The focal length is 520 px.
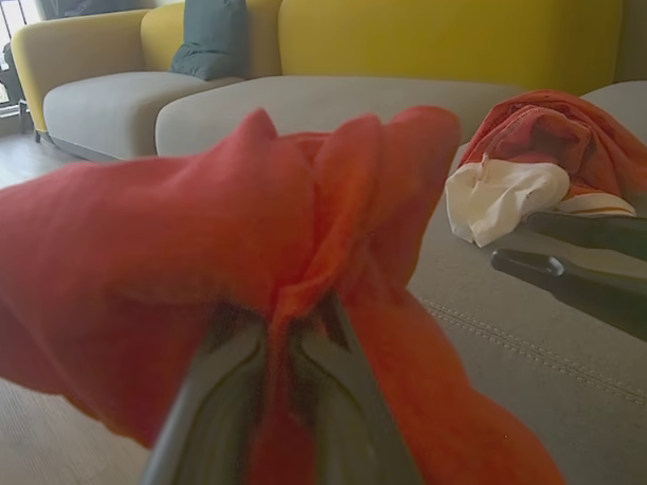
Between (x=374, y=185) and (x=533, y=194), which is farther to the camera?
(x=533, y=194)

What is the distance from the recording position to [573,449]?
0.409 m

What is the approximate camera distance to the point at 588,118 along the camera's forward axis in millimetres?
546

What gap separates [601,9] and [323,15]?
82.3 centimetres

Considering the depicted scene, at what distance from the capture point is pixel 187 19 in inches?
80.91

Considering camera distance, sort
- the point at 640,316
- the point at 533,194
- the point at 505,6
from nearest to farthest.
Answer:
the point at 640,316
the point at 533,194
the point at 505,6

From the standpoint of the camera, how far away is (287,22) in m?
1.797

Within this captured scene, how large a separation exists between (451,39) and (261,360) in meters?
1.445

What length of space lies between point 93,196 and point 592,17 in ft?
4.619

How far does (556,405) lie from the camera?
1.368ft

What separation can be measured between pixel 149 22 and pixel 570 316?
2.553 meters

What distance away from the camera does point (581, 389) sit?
1.332 ft

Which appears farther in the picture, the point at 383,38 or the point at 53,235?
the point at 383,38

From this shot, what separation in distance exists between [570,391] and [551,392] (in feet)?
0.047

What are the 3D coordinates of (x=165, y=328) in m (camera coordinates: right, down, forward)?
(-0.028, 0.015, 0.091)

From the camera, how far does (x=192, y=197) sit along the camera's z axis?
0.296 feet

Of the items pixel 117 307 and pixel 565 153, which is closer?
pixel 117 307

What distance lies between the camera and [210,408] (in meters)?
0.070

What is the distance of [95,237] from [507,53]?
1366mm

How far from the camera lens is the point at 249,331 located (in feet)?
0.271

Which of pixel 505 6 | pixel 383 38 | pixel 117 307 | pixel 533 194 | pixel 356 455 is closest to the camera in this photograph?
pixel 356 455

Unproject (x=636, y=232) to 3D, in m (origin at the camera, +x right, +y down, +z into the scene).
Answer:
(0.140, -0.005, 0.237)

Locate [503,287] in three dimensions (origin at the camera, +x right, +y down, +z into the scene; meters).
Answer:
(0.162, 0.040, 0.481)
